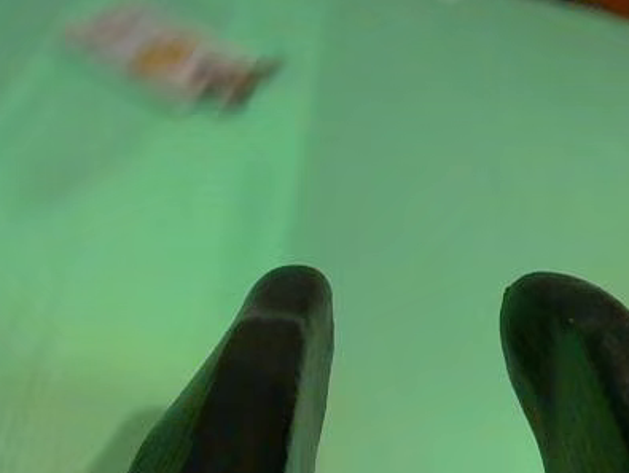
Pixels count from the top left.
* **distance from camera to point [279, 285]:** 93 millimetres
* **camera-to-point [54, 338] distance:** 205 millimetres
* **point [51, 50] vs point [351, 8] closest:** point [51, 50]
